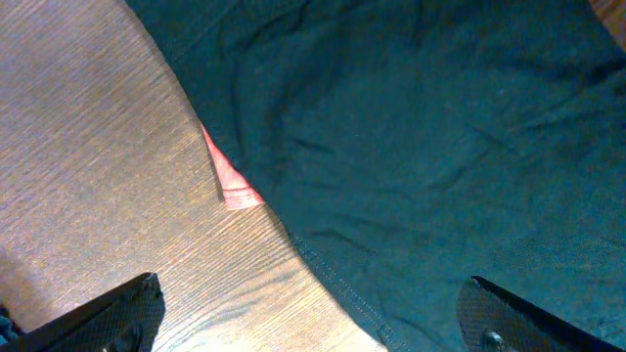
> Report fingertip-to-garment at (414, 118) range. I need it in cm. Reply in plain English.
Roughly 17.6 cm.
